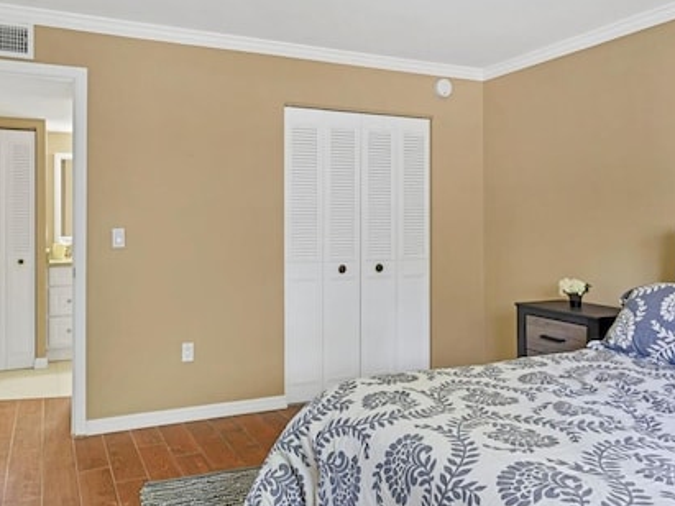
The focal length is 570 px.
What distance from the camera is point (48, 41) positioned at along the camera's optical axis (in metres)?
2.96

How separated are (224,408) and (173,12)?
2372mm

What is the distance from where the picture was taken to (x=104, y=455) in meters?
2.91

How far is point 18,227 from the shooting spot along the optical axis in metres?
4.56

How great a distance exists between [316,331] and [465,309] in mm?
1266

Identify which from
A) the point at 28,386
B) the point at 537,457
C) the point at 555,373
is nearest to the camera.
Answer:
the point at 537,457

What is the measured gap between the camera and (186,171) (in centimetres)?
339

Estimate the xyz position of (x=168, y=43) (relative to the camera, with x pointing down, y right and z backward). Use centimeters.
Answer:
(-127, -102, -329)

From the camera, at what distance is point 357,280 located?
13.4 feet

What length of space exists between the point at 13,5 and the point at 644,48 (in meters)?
3.47

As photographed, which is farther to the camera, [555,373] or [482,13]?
[482,13]

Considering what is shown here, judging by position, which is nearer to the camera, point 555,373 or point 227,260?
point 555,373

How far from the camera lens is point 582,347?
125 inches

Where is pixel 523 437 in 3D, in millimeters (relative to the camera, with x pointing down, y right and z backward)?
(469, 469, -1547)

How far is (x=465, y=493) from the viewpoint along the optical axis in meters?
1.33

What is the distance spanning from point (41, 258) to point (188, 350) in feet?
6.82

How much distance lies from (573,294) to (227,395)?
215 centimetres

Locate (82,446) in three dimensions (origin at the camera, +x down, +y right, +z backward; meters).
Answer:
(1.03, -1.37, -3.02)

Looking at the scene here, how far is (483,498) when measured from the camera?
129 centimetres

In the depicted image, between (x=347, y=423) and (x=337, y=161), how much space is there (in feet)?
7.98

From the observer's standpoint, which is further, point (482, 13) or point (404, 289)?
point (404, 289)

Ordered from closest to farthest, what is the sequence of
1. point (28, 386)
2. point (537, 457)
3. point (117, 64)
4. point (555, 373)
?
point (537, 457) < point (555, 373) < point (117, 64) < point (28, 386)

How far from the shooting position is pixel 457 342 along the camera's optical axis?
177 inches
